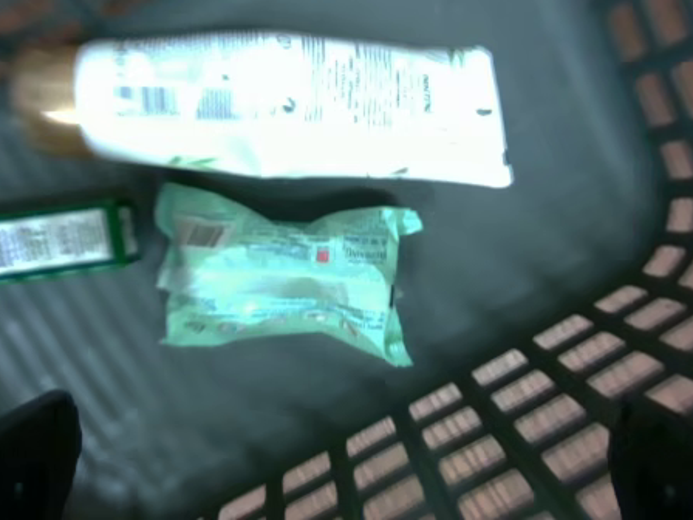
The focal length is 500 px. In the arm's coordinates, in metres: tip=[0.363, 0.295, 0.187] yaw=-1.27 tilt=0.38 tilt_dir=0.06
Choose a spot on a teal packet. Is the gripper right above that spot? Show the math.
Teal packet: pixel (262, 277)
Spot straight below the gripper: (307, 291)
Offset right in the picture: about -0.020 m
Offset up in the picture: about 0.006 m
Picture right, in the arm's axes = (cos(yaw), sin(yaw)) = (cos(-1.27), sin(-1.27)) = (0.296, -0.955)
Picture up, in the arm's axes = (-sin(yaw), cos(yaw)) = (0.955, 0.296)
Move = offset right * picture right + offset up * picture up = -0.020 * (0.296, -0.955) + 0.006 * (0.955, 0.296) = (0.000, 0.021) m
Goal = tip + move = (0.363, 0.295) + (0.000, 0.021) = (0.363, 0.316) m
Length of the move = sqrt(0.000^2 + 0.021^2) = 0.021 m
Lined up (within 0.02 m)? 0.021 >= 0.02, so no
